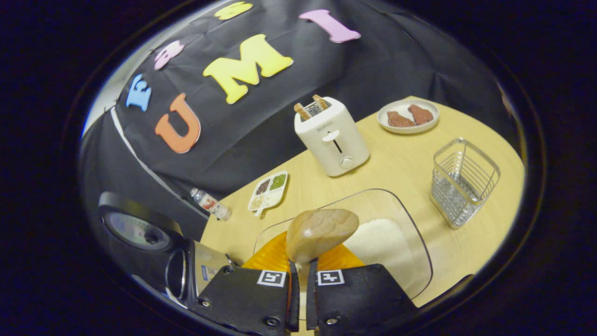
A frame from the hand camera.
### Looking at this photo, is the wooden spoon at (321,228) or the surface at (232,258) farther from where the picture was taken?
the surface at (232,258)

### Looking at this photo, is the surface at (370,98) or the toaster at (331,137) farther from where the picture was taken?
the surface at (370,98)

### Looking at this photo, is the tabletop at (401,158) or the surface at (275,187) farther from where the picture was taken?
the surface at (275,187)

